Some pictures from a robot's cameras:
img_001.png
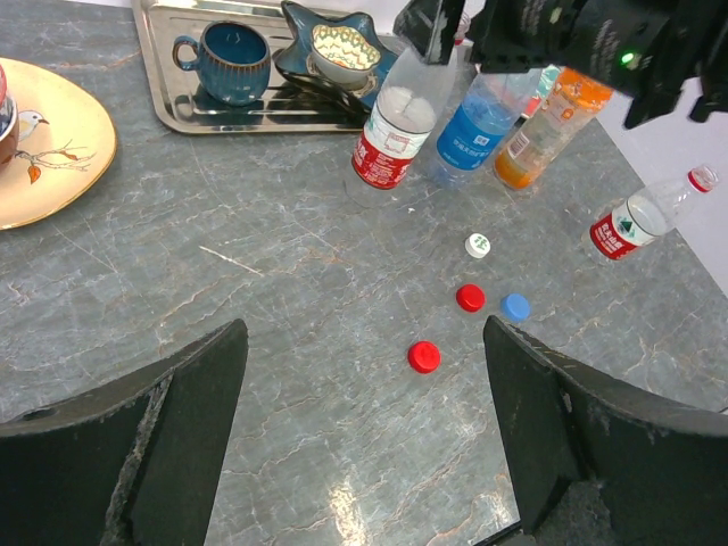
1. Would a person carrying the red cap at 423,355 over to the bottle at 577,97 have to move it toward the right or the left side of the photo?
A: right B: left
A
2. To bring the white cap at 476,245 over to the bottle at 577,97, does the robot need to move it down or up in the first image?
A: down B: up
B
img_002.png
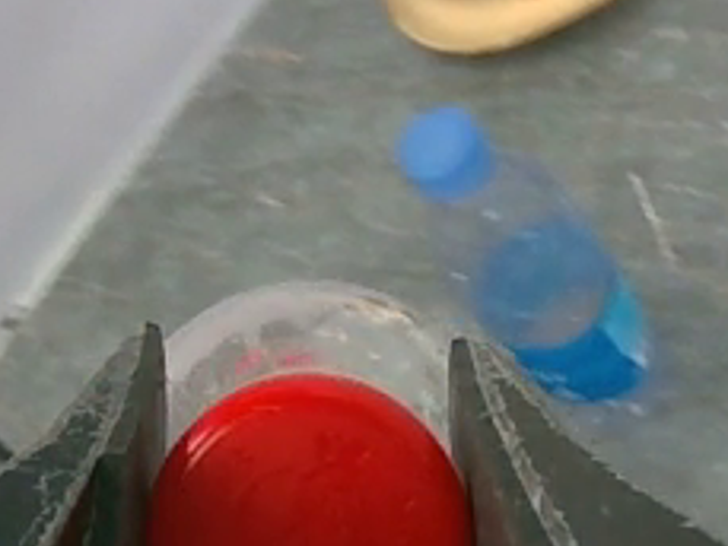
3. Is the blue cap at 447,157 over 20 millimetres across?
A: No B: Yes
B
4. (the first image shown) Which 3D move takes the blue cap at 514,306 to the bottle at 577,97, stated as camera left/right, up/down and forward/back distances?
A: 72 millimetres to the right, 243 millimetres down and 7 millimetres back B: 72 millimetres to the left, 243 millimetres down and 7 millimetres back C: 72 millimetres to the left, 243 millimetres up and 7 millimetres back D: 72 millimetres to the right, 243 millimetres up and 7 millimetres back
D
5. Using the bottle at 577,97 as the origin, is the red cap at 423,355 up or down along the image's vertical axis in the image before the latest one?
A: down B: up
A
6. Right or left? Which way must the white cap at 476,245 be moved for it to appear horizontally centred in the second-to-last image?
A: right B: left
B
